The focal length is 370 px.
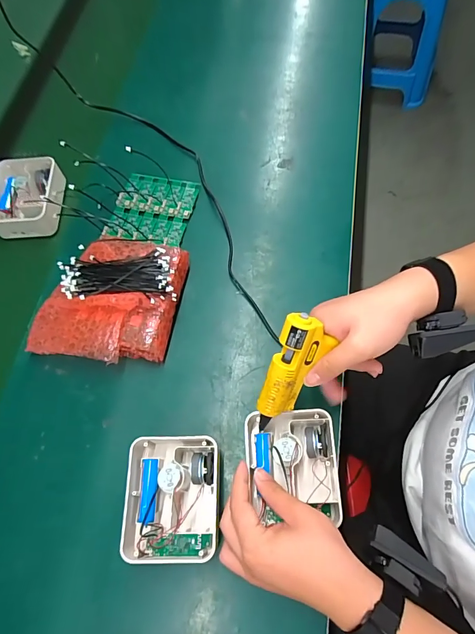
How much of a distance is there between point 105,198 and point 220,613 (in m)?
0.584

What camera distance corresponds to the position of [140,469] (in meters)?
0.408

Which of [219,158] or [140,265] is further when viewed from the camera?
[219,158]

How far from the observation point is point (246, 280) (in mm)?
544

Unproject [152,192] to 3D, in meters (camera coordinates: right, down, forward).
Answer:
(-0.135, -0.190, 0.630)

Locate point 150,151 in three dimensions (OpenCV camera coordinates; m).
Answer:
(-0.145, -0.267, 0.670)

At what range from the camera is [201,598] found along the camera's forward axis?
14.16 inches

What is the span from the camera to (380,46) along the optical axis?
1.910 meters

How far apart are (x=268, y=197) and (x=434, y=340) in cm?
36.1

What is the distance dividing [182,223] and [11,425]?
14.57 inches

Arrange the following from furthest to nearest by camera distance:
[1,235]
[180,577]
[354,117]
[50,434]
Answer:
[354,117] → [1,235] → [50,434] → [180,577]

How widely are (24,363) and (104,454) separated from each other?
0.574 ft

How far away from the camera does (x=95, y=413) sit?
0.466 m

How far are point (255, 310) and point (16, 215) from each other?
41.3cm

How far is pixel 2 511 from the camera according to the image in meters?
0.413

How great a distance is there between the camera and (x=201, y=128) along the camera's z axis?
67.6 cm

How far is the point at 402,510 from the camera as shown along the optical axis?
458 millimetres

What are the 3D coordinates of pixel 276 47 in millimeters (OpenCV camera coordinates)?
(81, -516, 800)

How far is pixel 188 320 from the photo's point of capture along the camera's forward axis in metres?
0.518

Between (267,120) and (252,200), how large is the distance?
0.591 feet

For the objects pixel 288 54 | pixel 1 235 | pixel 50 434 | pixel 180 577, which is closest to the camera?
pixel 180 577

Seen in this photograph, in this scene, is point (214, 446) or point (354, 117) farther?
point (354, 117)

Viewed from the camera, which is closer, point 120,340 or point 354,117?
point 120,340
